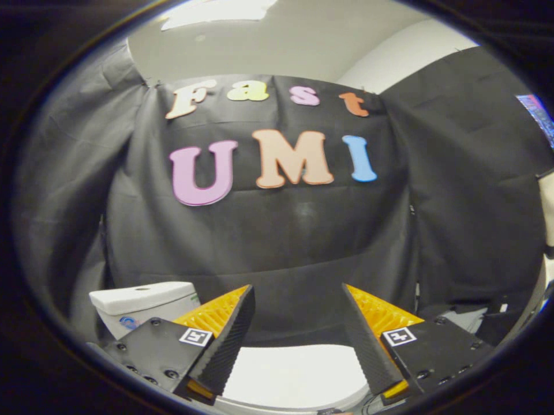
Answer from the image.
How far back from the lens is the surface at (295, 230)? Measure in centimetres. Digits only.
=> 73.1
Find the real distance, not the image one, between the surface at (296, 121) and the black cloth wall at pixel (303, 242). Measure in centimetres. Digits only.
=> 63.6
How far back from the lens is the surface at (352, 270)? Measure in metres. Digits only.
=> 0.759
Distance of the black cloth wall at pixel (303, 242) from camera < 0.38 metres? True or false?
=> False.
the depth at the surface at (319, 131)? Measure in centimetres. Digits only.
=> 83.1
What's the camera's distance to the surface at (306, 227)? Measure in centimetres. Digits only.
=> 74.2
